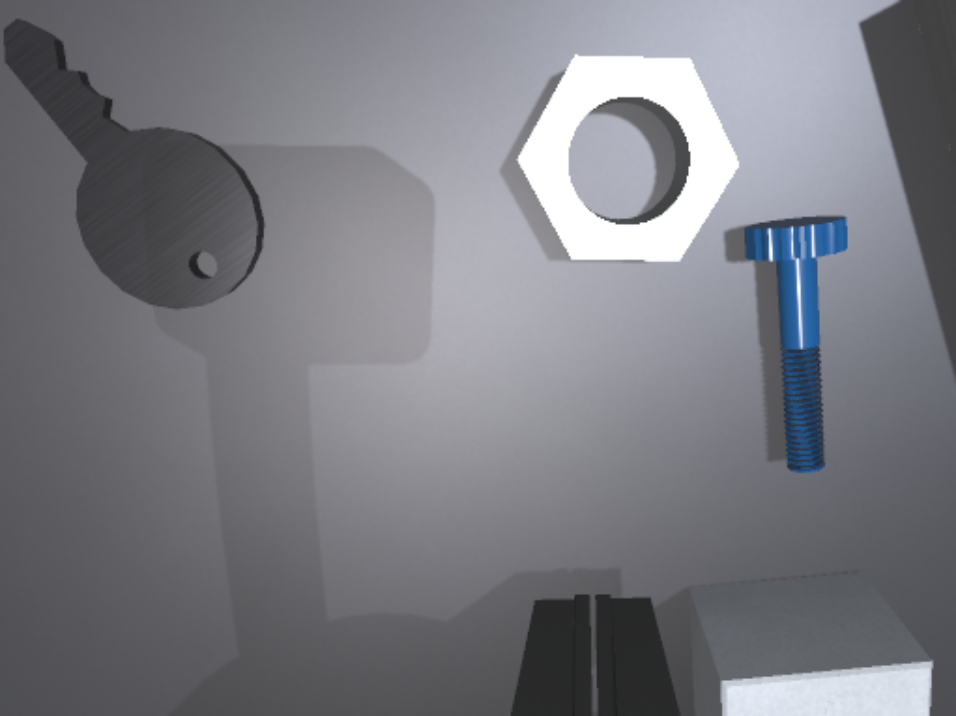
Lateral shift needed to align the end effector with the key? I need it in millimetres. Reply in plain English.
The horizontal offset in the image from the tool tip to the key is 63 mm left.
Lateral shift needed to align the end effector with the nut? I need it in millimetres. Reply in plain English.
The horizontal offset in the image from the tool tip to the nut is 12 mm right.
Lateral shift needed to align the end effector with the cube? I need it in millimetres. Reply in plain English.
The horizontal offset in the image from the tool tip to the cube is 30 mm right.
Lateral shift needed to align the end effector with the bolt? I need it in millimetres. Reply in plain English.
The horizontal offset in the image from the tool tip to the bolt is 30 mm right.
Lateral shift needed to align the end effector with the spot at (19, 38)? I need it in millimetres. Reply in plain English.
The horizontal offset in the image from the tool tip to the spot at (19, 38) is 77 mm left.
Lateral shift needed to align the end effector with the spot at (885, 300)? I need it in millimetres. Reply in plain English.
The horizontal offset in the image from the tool tip to the spot at (885, 300) is 46 mm right.
